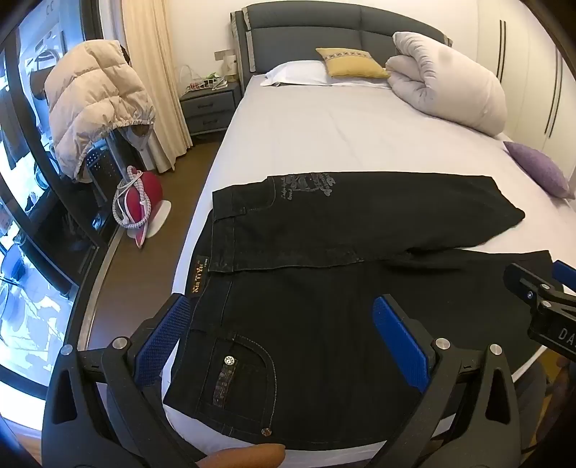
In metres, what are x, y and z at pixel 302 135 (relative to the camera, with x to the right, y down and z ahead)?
(0.048, -0.269, 0.525)

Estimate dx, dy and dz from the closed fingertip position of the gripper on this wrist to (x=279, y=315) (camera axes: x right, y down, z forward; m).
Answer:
(-0.003, 0.042, 0.083)

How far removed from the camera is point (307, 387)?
156 millimetres

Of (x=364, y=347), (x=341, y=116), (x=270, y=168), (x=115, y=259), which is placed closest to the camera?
(x=364, y=347)

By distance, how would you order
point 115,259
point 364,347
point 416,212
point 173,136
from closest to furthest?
point 364,347 → point 416,212 → point 115,259 → point 173,136

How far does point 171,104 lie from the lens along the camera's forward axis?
123.4 centimetres

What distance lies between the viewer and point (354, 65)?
1001 millimetres

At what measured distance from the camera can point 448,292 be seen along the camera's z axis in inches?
8.22

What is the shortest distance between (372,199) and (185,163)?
1.636m

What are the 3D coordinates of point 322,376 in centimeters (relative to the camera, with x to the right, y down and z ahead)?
(3.4, 11.7, 16.2)

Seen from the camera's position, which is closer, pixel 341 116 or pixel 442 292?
pixel 442 292

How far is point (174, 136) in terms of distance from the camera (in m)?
1.367

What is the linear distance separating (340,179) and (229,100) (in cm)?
146.3

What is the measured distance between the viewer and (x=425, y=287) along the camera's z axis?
21.8cm

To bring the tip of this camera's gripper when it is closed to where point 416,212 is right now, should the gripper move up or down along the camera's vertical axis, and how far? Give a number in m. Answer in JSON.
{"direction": "up", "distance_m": 0.075}

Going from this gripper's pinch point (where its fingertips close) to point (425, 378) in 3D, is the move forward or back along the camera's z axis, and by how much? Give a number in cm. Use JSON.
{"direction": "back", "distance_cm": 8.1}

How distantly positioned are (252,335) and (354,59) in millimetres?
1556

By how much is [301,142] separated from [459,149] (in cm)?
51.8

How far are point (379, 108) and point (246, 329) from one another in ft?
2.987

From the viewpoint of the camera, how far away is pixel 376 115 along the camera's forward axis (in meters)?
0.649

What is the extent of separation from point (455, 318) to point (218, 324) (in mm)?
268

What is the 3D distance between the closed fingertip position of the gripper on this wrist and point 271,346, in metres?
0.092

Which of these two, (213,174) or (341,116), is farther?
(341,116)

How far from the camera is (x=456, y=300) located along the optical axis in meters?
0.200

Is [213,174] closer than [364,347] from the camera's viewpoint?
No

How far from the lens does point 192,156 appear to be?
1.623 meters

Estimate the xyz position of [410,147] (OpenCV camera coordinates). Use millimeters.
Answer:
(335, -244, 476)
